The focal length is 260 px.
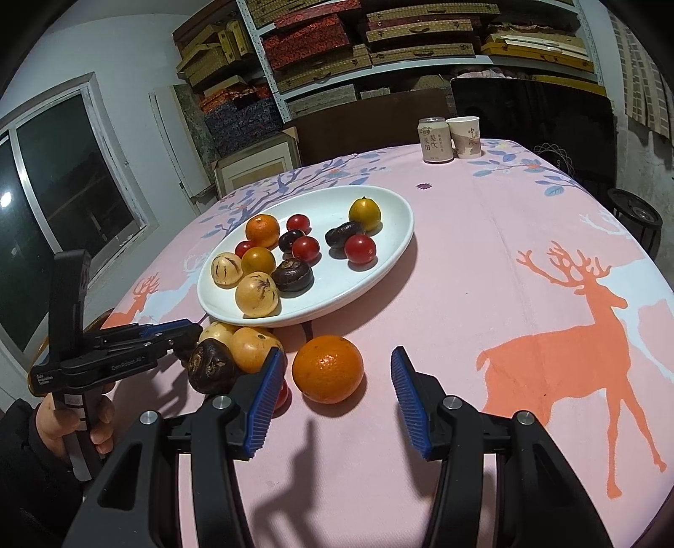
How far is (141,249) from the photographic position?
1138mm

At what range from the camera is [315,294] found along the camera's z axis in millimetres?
244

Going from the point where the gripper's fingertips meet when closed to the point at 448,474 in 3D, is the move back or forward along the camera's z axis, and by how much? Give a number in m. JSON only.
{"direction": "back", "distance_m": 0.082}

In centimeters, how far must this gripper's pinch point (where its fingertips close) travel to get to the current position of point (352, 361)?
2.1

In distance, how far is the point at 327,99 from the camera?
1156mm

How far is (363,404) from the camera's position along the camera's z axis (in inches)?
6.19

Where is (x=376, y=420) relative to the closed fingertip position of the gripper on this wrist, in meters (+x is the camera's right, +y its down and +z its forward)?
(0.022, 0.046, 0.017)

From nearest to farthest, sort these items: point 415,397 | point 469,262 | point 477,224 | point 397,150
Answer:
point 415,397, point 469,262, point 477,224, point 397,150

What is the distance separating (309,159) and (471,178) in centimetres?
118.6

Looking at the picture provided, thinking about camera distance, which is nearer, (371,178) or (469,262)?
(469,262)

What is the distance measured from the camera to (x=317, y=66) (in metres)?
0.985

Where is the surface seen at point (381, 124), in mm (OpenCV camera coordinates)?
(217, -839, 1132)

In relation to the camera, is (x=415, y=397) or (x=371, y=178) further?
(x=371, y=178)

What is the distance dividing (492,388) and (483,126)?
1282 mm

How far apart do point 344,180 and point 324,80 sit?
1.040 m

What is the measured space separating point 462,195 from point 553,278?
19.6 centimetres

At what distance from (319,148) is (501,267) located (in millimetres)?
1349

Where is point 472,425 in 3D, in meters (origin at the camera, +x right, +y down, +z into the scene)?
(0.041, 0.042, 0.063)

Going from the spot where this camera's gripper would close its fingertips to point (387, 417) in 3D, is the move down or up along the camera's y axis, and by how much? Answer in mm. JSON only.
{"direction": "down", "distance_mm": 44}

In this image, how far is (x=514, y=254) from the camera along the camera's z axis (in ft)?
0.689

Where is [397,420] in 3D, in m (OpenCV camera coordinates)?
(0.036, 0.081, 0.142)

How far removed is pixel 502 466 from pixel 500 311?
14.3cm

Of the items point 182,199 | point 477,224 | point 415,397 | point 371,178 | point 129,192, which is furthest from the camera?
point 182,199

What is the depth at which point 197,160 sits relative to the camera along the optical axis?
1414 millimetres

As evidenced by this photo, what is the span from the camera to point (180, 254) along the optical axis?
460 millimetres

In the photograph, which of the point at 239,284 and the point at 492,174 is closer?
the point at 239,284

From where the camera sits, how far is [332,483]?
0.120 m
